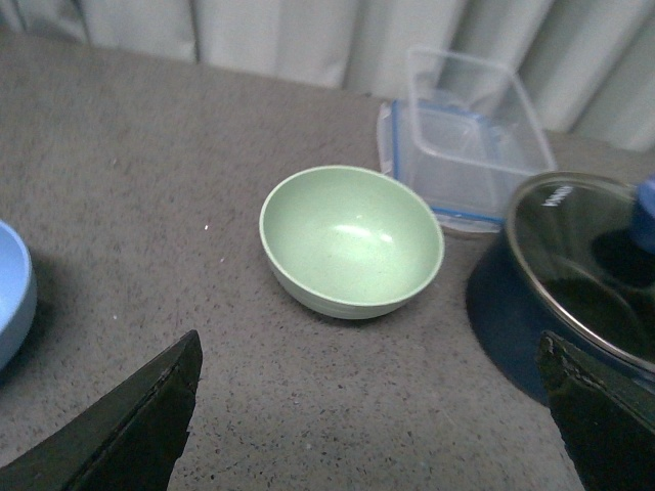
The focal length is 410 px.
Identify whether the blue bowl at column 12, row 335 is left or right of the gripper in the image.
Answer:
Left
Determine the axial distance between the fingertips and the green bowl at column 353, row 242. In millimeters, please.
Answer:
239 millimeters
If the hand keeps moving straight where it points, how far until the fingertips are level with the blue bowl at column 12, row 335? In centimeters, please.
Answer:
9.5 centimeters
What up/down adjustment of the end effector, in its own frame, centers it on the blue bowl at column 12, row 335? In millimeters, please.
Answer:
84 millimeters down
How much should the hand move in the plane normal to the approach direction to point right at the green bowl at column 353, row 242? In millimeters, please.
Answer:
14 millimeters right; 105 millimeters down
